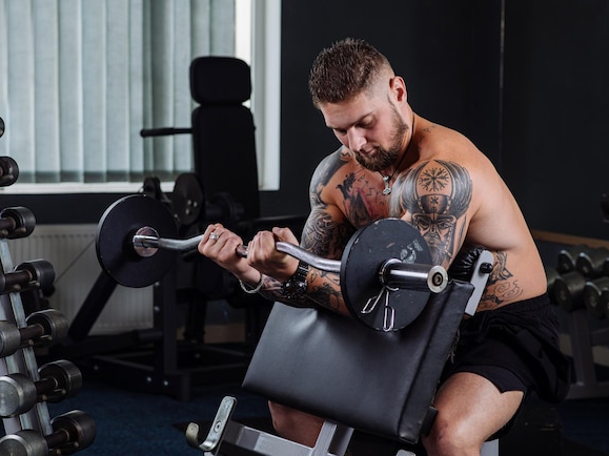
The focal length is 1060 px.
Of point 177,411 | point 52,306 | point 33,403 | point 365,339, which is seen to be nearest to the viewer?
point 365,339

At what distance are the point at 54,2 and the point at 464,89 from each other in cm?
212

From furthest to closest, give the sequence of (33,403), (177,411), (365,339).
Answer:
(177,411)
(33,403)
(365,339)

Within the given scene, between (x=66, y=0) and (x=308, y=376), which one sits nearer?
(x=308, y=376)

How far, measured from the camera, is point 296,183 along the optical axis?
17.3ft

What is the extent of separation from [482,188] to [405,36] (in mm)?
3378

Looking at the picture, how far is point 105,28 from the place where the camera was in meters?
4.88

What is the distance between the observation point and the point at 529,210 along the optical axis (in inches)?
200

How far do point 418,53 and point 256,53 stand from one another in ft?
2.78

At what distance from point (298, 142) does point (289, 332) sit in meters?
3.11

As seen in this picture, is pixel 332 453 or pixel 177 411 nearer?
pixel 332 453

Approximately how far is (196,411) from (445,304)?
212 centimetres

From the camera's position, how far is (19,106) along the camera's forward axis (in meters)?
4.79

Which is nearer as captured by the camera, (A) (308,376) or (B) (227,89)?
(A) (308,376)

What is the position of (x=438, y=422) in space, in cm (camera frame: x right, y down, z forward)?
(26, 37, 203)

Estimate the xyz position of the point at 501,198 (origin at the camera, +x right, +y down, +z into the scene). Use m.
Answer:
(0.40, -0.06, 2.18)

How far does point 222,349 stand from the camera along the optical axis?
14.8ft

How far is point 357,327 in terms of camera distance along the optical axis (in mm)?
2058

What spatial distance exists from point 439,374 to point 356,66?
0.63 meters

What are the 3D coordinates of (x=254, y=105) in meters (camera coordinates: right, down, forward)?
(-0.25, -0.61, 5.26)

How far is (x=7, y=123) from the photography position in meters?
4.78

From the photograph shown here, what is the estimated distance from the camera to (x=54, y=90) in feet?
15.9

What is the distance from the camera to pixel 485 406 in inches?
81.3
